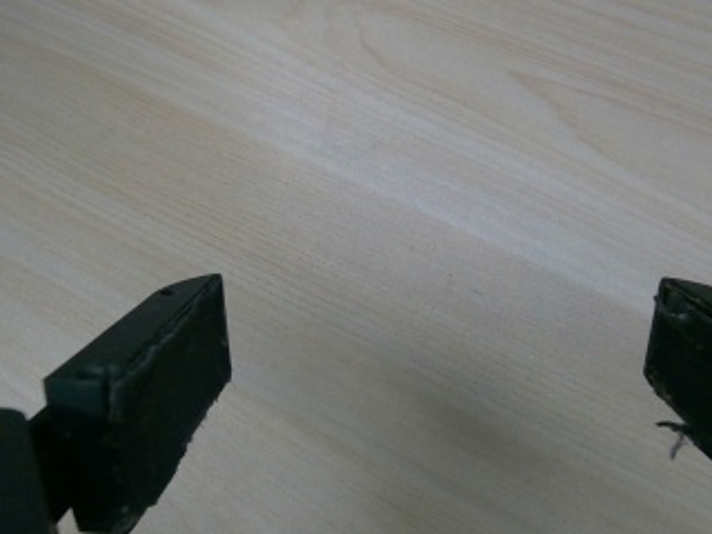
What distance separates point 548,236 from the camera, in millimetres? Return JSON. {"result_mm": 163}
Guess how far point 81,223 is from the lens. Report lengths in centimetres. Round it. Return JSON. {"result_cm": 18}
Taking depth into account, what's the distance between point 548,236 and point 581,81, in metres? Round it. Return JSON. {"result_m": 0.07}
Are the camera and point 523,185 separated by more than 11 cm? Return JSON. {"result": true}
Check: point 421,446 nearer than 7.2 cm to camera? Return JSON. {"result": false}
